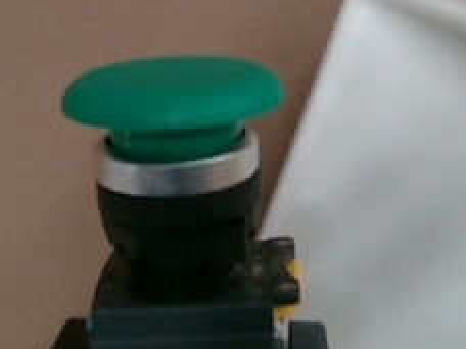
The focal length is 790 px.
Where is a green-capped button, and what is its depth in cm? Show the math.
Position in the image: (170, 109)
Opposite edges: (64, 110), (272, 110)
Apparent size = 272 - 64 = 208 px
Physical size ≈ 3.8 cm
Depth = focal length * physical size / apparent size = 790 * 3.8 / 208 = 14.4 cm
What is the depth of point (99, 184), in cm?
14.7
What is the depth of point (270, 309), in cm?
14.0
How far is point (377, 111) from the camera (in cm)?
27.1
